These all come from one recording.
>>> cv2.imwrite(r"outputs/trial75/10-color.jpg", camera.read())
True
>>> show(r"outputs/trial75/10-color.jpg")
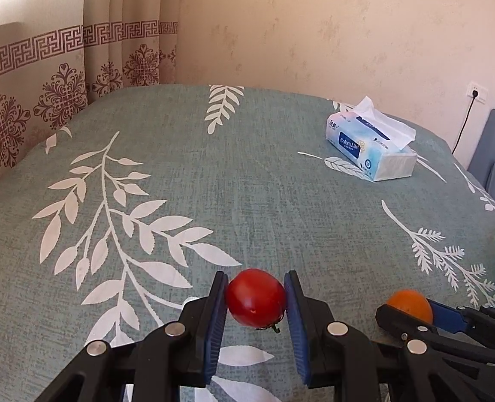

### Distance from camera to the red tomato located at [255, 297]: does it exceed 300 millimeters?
Nope

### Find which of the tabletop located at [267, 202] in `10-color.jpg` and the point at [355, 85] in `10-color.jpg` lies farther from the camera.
point at [355, 85] in `10-color.jpg`

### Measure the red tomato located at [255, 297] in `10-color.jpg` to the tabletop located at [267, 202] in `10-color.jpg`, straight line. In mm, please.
167

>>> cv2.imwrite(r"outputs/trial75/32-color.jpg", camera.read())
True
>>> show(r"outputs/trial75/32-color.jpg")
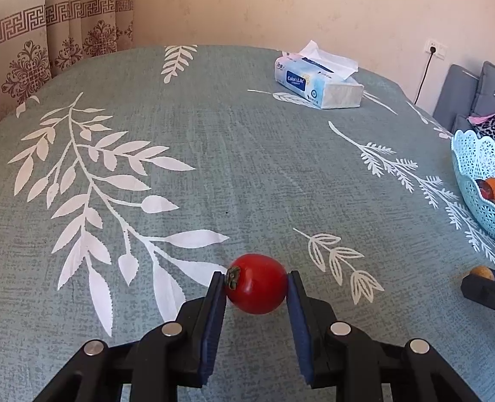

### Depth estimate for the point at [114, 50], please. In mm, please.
628

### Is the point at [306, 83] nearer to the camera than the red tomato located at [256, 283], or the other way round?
red tomato located at [256, 283]

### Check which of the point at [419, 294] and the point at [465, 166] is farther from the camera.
point at [465, 166]

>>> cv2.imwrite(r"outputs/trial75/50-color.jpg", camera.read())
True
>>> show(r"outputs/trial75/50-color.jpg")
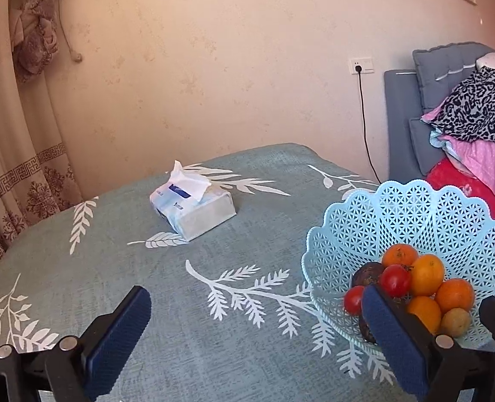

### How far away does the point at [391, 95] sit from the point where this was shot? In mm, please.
1297

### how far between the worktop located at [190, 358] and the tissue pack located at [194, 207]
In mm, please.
207

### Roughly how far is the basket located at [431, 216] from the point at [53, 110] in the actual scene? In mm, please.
1331

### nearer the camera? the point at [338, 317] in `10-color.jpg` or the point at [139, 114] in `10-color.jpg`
point at [338, 317] in `10-color.jpg`

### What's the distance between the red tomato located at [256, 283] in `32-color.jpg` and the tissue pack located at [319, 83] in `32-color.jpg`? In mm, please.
321

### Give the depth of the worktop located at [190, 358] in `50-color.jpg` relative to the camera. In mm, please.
207

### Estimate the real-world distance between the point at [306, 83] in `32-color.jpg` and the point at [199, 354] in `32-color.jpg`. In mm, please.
378

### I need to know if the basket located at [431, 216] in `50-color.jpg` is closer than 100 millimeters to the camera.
Nope

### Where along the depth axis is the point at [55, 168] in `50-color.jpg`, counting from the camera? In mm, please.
914

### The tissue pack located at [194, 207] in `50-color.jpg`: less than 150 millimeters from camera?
Nope

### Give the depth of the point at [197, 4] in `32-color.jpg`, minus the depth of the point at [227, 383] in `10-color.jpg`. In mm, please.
726

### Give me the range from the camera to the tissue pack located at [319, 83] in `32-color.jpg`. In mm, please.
338

